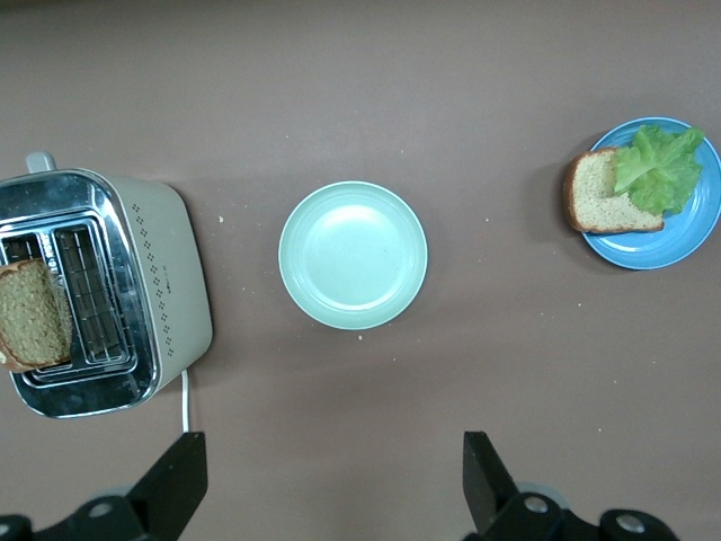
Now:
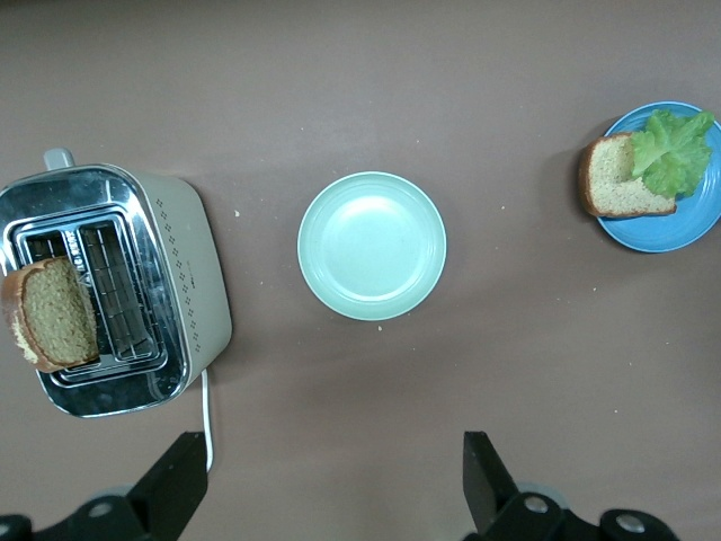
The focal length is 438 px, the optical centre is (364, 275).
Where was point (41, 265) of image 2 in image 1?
[15, 266]
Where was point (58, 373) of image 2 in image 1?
[30, 373]
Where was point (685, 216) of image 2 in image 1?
[673, 234]
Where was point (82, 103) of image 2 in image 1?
[73, 107]
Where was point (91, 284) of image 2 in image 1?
[65, 287]
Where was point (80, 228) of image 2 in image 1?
[55, 231]
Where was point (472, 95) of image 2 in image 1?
[458, 106]
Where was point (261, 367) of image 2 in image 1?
[242, 373]
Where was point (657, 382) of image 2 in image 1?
[642, 401]
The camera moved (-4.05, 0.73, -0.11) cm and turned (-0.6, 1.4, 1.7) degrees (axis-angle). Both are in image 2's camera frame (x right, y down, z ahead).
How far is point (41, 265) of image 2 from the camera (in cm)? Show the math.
Same point in image 1: (15, 266)
Lens distortion: small
Corrected for the turn = (15, 266) rotated by (0.6, -1.4, -1.7) degrees = (-3, 272)
Shift in x = -3 − 41 = -44 px
Pixels from centre = -3 − 364 = -367 px
Depth = (focal length × move right − pixels from centre × move ahead) ÷ shift = (438 × (-4.05) − (-367) × (-0.11)) ÷ (-44) = (-1773.9 − 40.37) ÷ (-44) = -1814.27 ÷ (-44) = 41.2 cm
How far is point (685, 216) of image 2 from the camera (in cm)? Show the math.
Same point in image 1: (673, 234)
Lens distortion: small
Corrected for the turn = (673, 234) rotated by (0.6, -1.4, -1.7) degrees = (656, 221)
Shift in x = 656 − 685 = -29 px
Pixels from centre = 656 − 364 = 292 px
Depth = (focal length × move right − pixels from centre × move ahead) ÷ shift = (438 × (-4.05) − 292 × (-0.11)) ÷ (-29) = (-1773.9 − (-32.12)) ÷ (-29) = -1741.78 ÷ (-29) = 60.1 cm
